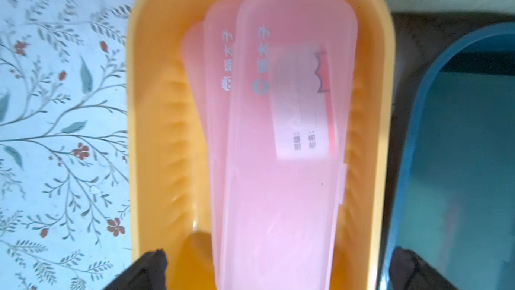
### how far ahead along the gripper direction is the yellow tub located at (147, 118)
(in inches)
About 3.9 inches

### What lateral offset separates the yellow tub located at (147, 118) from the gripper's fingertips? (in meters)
0.098 meters to the left

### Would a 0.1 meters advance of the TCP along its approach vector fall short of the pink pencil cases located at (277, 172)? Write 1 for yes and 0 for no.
0

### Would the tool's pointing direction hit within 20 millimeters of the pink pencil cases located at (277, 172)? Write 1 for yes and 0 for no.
1

